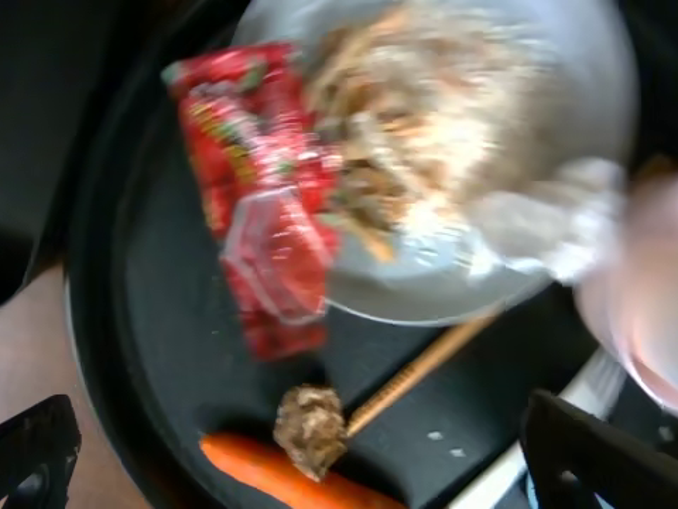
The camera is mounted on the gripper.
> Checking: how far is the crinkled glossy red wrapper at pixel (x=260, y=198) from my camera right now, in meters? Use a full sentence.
The range from the camera to the crinkled glossy red wrapper at pixel (x=260, y=198) is 0.176 meters.
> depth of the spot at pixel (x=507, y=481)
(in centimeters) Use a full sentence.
From the viewpoint of this photo, the spot at pixel (x=507, y=481) is 26.4 centimeters away.
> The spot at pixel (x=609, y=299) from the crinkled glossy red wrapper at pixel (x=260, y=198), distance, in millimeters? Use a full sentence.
Going straight from the spot at pixel (x=609, y=299) to the crinkled glossy red wrapper at pixel (x=260, y=198) covers 163 millimeters.
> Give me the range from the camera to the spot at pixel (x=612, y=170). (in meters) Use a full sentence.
The z-distance from the camera to the spot at pixel (x=612, y=170) is 0.219 meters.
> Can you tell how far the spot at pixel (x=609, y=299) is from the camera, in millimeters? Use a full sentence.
The spot at pixel (x=609, y=299) sits 216 millimeters from the camera.
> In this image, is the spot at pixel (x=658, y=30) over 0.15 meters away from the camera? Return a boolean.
true
